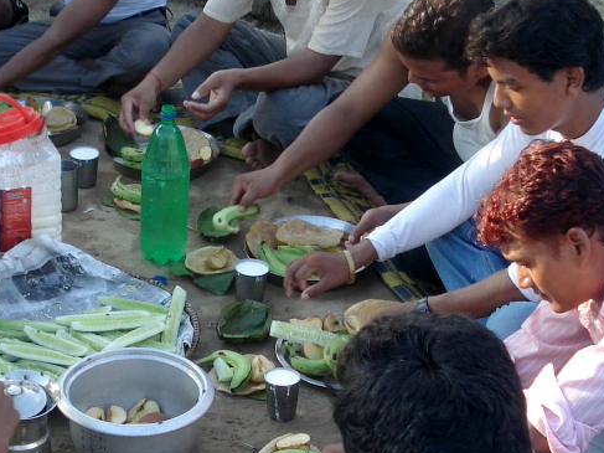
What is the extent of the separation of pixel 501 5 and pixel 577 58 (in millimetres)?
260

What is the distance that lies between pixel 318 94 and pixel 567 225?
2.42m

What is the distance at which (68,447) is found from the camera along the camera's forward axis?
3.37m

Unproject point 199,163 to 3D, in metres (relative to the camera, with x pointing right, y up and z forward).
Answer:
(-0.46, 0.28, 4.89)

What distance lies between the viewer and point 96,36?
5588mm

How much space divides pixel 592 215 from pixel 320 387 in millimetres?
1415

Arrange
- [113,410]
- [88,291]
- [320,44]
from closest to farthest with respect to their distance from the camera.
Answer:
[113,410] < [88,291] < [320,44]

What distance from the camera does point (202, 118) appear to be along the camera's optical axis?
4584 millimetres

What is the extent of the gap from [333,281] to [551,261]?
53.9 inches

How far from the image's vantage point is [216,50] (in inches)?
206

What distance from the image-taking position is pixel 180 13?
699 centimetres

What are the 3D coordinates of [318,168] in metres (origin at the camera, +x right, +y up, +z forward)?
(0.07, 0.27, 5.04)

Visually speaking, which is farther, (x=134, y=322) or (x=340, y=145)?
(x=340, y=145)

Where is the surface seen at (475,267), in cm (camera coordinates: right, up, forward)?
(60, -14, 393)

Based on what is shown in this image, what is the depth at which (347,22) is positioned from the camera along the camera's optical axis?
15.2 ft

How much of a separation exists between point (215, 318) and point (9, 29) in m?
2.42

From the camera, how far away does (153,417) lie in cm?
323

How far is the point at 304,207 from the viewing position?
484 centimetres

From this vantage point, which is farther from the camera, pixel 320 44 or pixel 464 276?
pixel 320 44

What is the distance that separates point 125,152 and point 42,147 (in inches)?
33.9

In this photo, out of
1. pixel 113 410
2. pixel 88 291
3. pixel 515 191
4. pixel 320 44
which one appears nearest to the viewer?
pixel 515 191

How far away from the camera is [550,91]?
3.19m

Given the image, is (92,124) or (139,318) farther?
(92,124)
